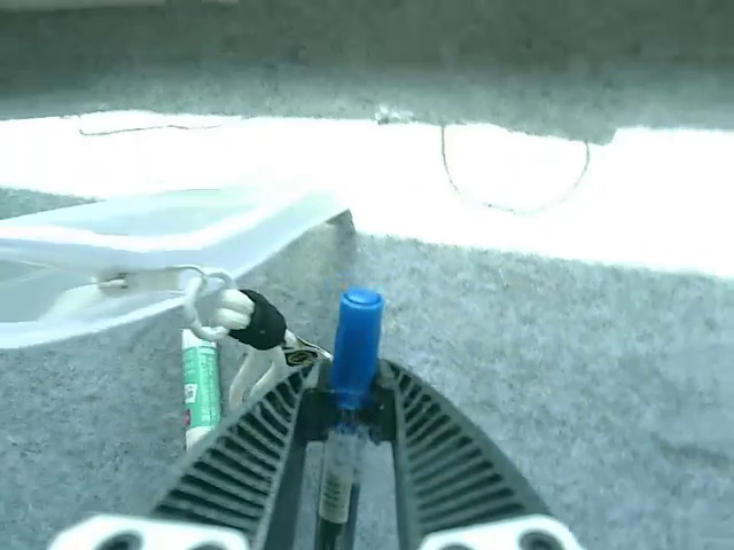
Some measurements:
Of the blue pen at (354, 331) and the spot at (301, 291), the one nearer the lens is the blue pen at (354, 331).
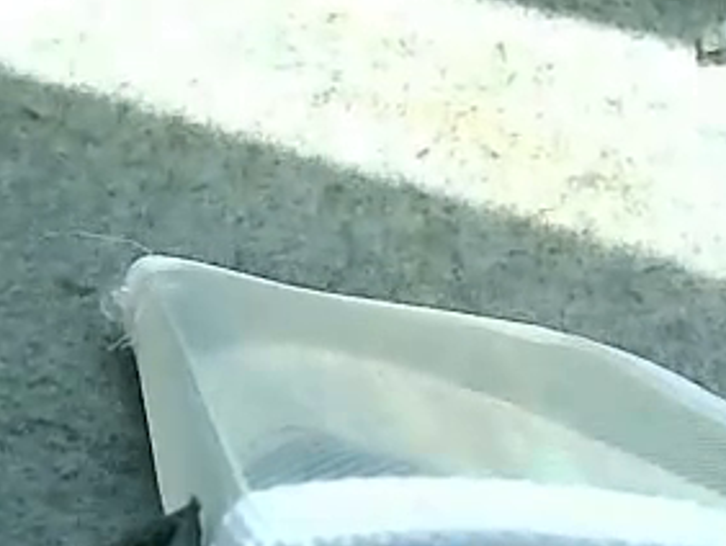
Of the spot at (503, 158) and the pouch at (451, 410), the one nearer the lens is the pouch at (451, 410).
